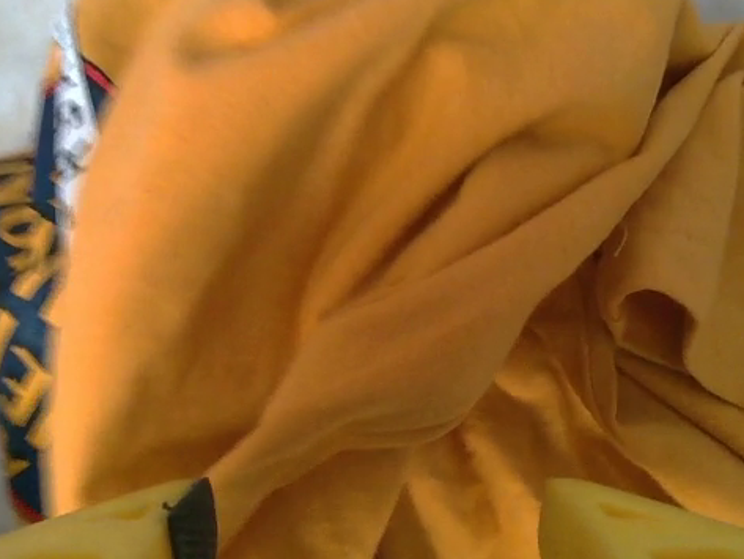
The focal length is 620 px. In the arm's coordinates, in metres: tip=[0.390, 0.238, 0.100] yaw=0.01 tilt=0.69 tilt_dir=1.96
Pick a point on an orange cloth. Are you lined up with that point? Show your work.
Orange cloth: pixel (452, 233)
Where the gripper would land if it went straight down: (451, 460)
Gap right in the picture: about 0.008 m
Gap up in the picture: about 0.049 m
Picture right, in the arm's axes = (cos(yaw), sin(yaw)) = (cos(0.01), sin(0.01)) = (1.000, 0.010)
Picture up, in the arm's axes = (-sin(yaw), cos(yaw)) = (-0.010, 1.000)
Move = gap right * picture right + gap up * picture up = 0.008 * (1.000, 0.010) + 0.049 * (-0.010, 1.000) = (0.008, 0.049) m
New position = tip + move = (0.390, 0.238) + (0.008, 0.049) = (0.398, 0.287) m
Length of the move = sqrt(0.008^2 + 0.049^2) = 0.050 m
Lined up (within 0.02 m)? 0.050 >= 0.02, so no
